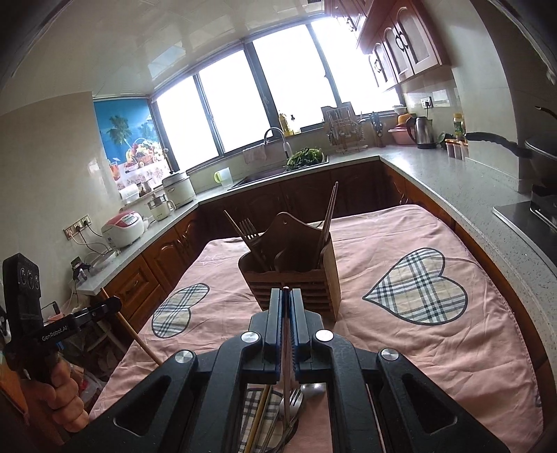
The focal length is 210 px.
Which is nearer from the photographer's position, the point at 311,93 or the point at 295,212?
the point at 295,212

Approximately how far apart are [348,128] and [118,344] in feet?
7.252

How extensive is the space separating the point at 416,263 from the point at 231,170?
6.508 feet

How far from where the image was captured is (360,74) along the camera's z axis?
151.8 cm

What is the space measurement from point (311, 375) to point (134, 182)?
7.606 feet

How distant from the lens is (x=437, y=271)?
33.5 cm

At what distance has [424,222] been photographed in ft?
1.618

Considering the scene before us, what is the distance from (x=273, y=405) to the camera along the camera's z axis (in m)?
0.235

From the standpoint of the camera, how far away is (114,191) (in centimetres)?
137.9

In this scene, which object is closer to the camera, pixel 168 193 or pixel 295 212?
pixel 295 212

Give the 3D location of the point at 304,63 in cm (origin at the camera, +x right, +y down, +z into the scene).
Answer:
(21.3, -172.4, 157.3)

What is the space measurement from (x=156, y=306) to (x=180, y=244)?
48.7cm

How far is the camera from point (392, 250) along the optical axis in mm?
458

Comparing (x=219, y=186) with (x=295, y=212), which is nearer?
(x=295, y=212)

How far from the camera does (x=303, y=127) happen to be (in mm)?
1828

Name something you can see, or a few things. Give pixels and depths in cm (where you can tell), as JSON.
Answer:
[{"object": "leftover cutlery", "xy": [295, 408], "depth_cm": 21.7}, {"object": "thin metal chopstick", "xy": [285, 362]}]

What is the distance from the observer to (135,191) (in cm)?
160.3

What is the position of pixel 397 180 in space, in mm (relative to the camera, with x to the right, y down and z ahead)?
(593, -305, 971)
